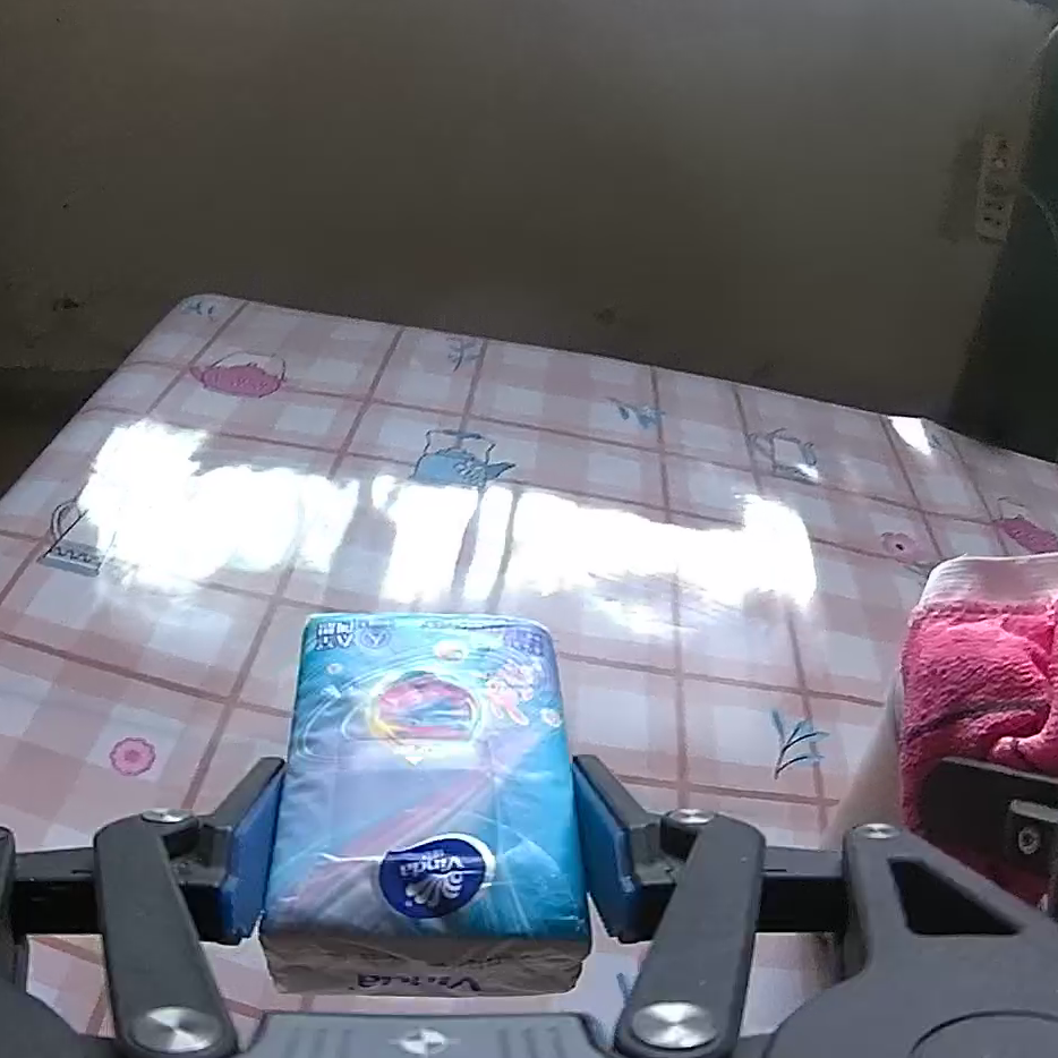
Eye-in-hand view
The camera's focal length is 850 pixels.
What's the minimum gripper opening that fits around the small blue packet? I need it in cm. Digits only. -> 4.8
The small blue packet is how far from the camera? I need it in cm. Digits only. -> 12.4
